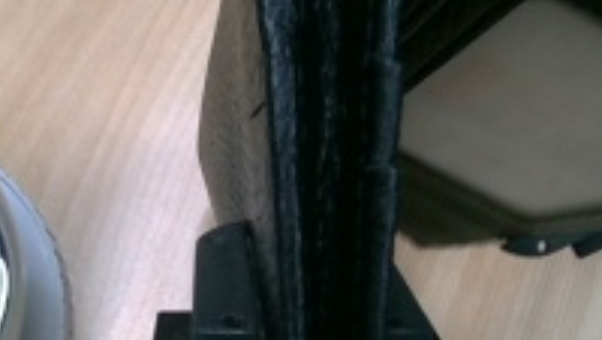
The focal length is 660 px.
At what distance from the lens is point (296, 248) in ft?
0.248

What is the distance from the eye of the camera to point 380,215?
2.98 inches

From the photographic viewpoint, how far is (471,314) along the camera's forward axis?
27.7cm

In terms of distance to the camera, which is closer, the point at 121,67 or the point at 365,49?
the point at 365,49

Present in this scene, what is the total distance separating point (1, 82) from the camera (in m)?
0.288

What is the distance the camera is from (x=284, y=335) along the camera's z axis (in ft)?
0.250

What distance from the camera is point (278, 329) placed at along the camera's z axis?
0.254 feet

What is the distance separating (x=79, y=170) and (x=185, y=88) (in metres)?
0.061

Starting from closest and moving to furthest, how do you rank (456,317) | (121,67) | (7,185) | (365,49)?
(365,49)
(7,185)
(456,317)
(121,67)

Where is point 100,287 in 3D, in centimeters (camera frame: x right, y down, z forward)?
(-8.2, 4.8, 25.7)

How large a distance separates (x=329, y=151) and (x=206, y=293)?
27mm

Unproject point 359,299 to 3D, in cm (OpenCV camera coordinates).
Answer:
(0.7, 1.5, 7.6)

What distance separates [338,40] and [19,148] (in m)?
0.236

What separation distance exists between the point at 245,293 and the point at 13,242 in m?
0.134

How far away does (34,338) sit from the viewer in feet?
0.759

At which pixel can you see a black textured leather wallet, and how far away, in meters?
[323, 106], 0.077 meters

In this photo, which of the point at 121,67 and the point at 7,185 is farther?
the point at 121,67

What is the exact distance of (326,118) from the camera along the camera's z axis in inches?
3.03
